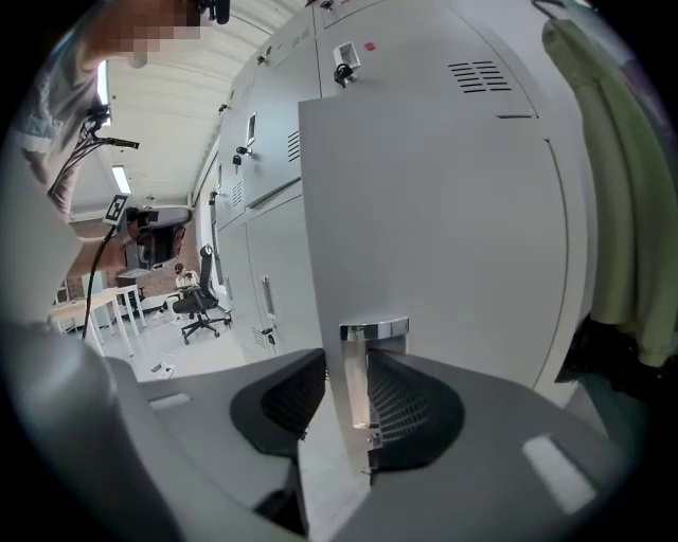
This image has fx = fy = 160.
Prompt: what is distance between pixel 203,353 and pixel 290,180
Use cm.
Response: Estimated: 222.8 centimeters.

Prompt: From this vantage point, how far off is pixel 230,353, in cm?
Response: 144.0 centimeters from the camera.

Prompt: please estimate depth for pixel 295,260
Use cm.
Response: Pixel 295,260 sits about 29.0 centimeters away.

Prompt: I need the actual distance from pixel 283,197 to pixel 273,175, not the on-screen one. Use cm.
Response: It's about 5.8 centimeters.

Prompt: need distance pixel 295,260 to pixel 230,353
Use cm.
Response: roughly 186.9 centimeters

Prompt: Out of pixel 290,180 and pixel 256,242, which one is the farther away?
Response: I'd go with pixel 256,242.

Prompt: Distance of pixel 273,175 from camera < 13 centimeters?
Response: No

